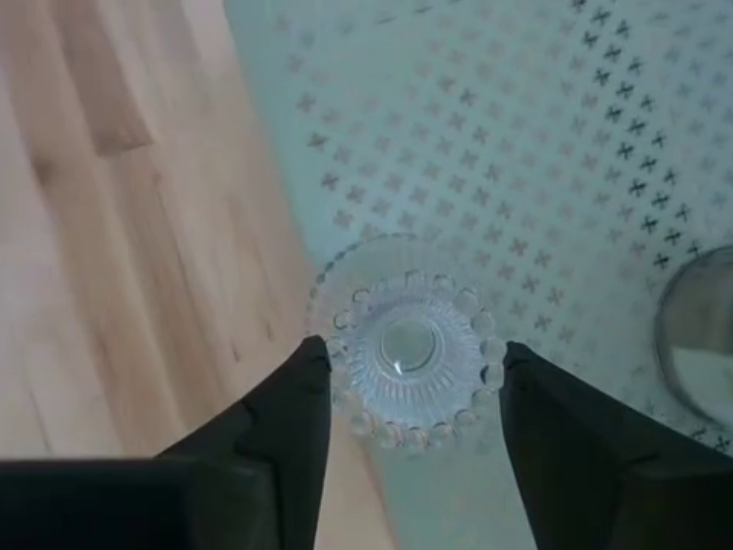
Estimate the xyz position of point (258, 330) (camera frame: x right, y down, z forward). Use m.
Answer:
(-0.075, 0.039, 0.346)

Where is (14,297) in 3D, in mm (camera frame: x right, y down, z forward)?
(-242, 15, 338)

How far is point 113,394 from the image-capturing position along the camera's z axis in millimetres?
339

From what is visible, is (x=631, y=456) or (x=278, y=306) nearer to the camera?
(x=631, y=456)

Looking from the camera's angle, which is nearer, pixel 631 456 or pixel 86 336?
pixel 631 456

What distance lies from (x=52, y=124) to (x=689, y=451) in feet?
1.323

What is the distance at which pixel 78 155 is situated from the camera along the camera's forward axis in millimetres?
344

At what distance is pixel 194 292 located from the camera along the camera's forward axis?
0.345 metres

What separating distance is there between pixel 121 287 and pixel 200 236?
0.065 metres

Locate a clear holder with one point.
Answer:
(408, 355)

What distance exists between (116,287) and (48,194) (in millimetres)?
80

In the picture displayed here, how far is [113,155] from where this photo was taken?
1.132 ft

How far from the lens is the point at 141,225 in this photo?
344mm

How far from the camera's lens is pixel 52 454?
1.102ft

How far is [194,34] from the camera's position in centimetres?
35.1

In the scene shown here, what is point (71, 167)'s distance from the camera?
34.3 cm

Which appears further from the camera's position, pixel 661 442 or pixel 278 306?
pixel 278 306

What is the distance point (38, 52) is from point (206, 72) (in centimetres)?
11.7
